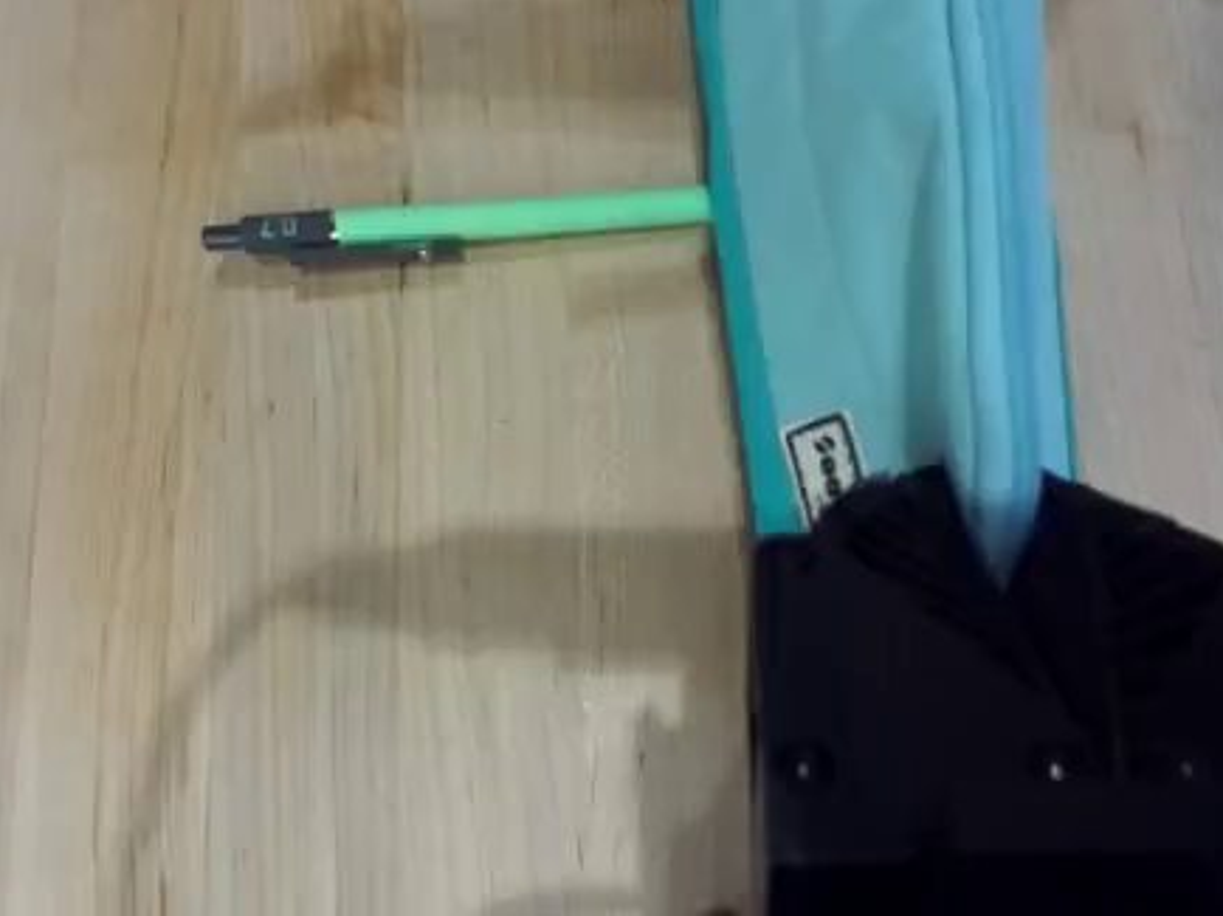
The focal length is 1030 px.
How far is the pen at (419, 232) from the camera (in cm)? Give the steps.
Actual size: about 13.2 cm
Opposite edges: (204, 246), (707, 215)
Size in pixels = sqrt((707 - 204)^2 + (246 - 215)^2) = 504 px
Depth = focal length * actual size / size in pixels = 1030 * 13.2 / 504 = 27.0 cm
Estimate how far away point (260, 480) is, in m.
0.267
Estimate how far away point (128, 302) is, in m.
0.275
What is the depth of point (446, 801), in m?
0.252
